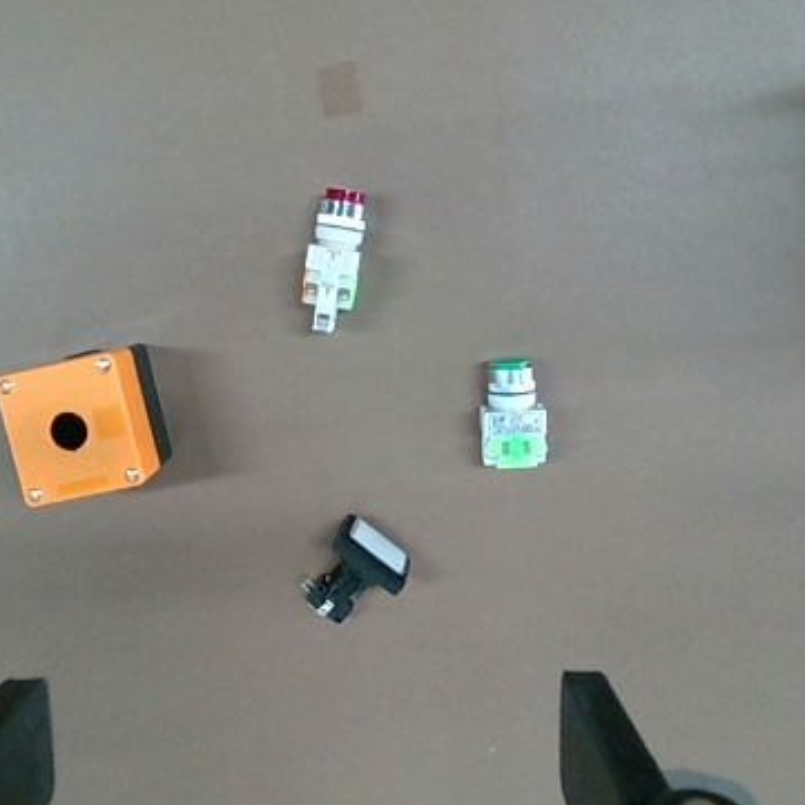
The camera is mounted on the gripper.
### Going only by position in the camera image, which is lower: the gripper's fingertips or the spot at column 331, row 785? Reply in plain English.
The spot at column 331, row 785 is lower in the camera image.

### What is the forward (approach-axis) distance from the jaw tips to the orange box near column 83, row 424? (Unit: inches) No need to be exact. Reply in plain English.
In the gripper's forward direction, the gap from the tips to the orange box near column 83, row 424 measures 13 in.

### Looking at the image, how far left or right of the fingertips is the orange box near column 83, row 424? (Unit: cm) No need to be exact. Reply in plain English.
Compared with the fingertips, the orange box near column 83, row 424 sits off to the side by 15 cm to the left.

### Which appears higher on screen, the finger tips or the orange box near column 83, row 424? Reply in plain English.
In the photo, the orange box near column 83, row 424 appears higher than the finger tips.

